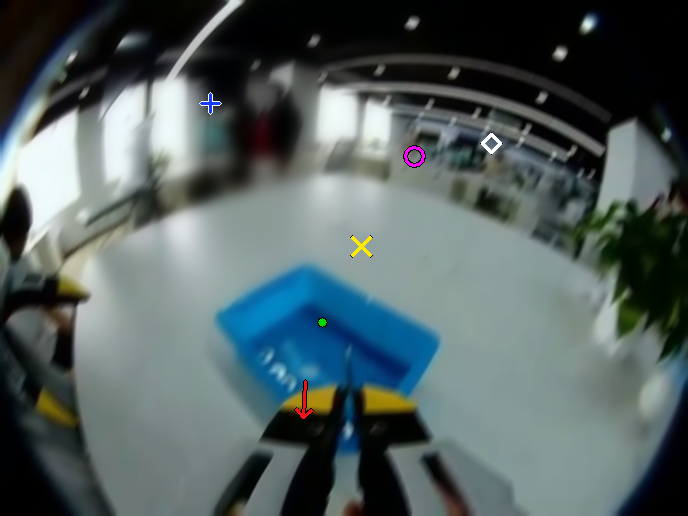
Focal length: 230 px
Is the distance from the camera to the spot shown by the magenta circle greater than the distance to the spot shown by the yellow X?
yes

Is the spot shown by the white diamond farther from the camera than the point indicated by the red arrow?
yes

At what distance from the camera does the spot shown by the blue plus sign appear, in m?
1.13 m

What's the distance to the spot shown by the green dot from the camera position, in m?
0.25 m

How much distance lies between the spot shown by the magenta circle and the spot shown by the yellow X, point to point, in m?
4.58 m

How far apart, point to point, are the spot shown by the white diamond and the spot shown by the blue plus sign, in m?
4.73 m

